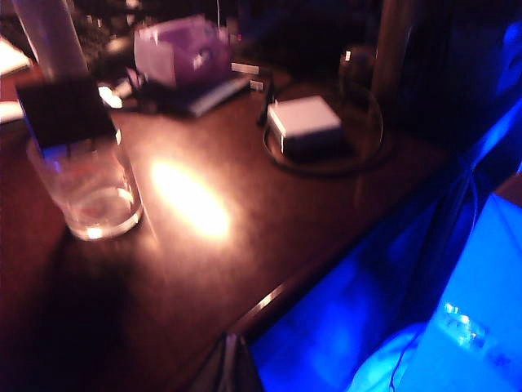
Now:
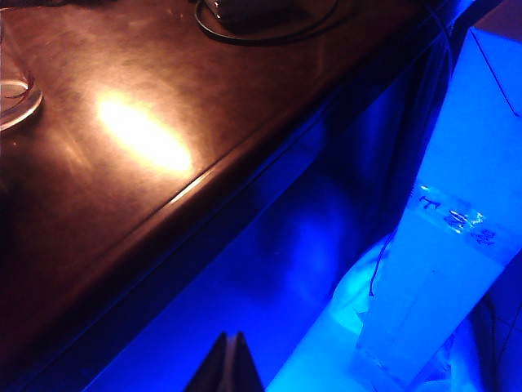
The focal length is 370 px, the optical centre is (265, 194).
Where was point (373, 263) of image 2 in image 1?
[397, 353]
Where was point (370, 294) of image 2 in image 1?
[391, 386]
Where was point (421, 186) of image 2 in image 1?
[445, 304]
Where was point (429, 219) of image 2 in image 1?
[451, 334]
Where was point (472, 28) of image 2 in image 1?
[493, 194]
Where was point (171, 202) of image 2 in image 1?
[242, 322]
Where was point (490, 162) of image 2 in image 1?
[506, 300]
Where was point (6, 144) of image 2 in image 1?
[115, 249]
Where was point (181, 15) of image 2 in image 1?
[252, 139]
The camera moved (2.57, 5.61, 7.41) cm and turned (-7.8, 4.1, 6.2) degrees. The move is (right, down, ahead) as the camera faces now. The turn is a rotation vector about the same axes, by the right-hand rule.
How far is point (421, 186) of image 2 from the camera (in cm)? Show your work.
Match in image 1: (445, 304)
Lens distortion: small
With the camera's turn undone = (445, 304) rotated by (7.8, -4.1, -6.2) degrees = (417, 231)
Parallax in y = 231 - 186 = 45 px
Pixels from centre = 231 - 194 = 37 px
Depth = (focal length · move down - pixels from centre · move ahead) / parallax = (370 · 5.61 - 37 · 7.41) / 45 = (2075.7 - 274.17) / 45 = 1801.53 / 45 = 40.0 cm
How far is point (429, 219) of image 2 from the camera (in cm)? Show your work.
Match in image 1: (451, 334)
Lens distortion: small
With the camera's turn undone = (451, 334) rotated by (7.8, -4.1, -6.2) degrees = (423, 258)
Parallax in y = 258 - 219 = 39 px
Pixels from centre = 258 - 194 = 64 px
Depth = (focal length · move down - pixels from centre · move ahead) / parallax = (370 · 5.61 - 64 · 7.41) / 39 = (2075.7 - 474.24) / 39 = 1601.46 / 39 = 41.1 cm
